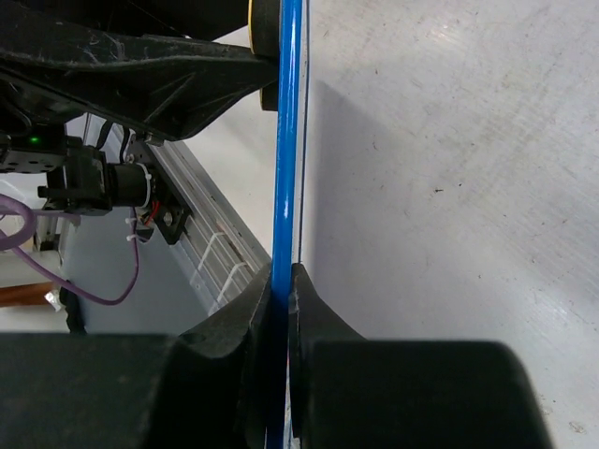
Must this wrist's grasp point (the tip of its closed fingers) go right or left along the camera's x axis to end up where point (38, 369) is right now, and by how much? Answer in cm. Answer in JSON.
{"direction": "left", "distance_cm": 1.7}

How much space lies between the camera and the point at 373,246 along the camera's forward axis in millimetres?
295

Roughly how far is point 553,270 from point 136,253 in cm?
56.9

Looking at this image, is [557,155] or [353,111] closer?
[557,155]

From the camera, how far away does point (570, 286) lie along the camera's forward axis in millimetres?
206

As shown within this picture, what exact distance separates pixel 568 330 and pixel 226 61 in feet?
0.76

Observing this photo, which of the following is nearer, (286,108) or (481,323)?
(286,108)

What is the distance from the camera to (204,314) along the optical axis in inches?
18.83

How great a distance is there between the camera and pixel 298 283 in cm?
11.8

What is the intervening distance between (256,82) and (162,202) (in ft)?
1.30

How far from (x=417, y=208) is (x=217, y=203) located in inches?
10.14

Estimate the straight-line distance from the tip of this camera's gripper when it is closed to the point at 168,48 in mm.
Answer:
104

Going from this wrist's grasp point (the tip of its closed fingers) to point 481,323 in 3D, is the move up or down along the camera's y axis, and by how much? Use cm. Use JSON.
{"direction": "down", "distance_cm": 4.5}

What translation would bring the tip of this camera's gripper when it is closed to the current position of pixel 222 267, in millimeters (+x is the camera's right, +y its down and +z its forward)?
(-88, 30, 297)

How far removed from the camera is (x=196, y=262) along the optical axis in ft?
1.59

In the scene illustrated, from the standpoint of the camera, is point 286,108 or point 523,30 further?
point 523,30

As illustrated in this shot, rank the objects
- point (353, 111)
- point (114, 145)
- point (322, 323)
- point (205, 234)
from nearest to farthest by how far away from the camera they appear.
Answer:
1. point (322, 323)
2. point (353, 111)
3. point (205, 234)
4. point (114, 145)

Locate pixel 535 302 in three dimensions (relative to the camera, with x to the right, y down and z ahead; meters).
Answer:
(0.142, 0.044, 0.218)

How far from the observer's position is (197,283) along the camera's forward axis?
0.48m

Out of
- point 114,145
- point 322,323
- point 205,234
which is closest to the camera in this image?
point 322,323

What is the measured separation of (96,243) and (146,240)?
23.5cm

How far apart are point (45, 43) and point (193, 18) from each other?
0.07 metres

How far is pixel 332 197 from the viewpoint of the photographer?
1.052 ft

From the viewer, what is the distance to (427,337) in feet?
0.88

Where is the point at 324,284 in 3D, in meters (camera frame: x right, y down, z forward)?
(0.022, 0.050, 0.333)

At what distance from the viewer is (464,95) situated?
0.24m

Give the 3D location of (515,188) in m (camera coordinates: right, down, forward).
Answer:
(0.132, -0.026, 0.223)
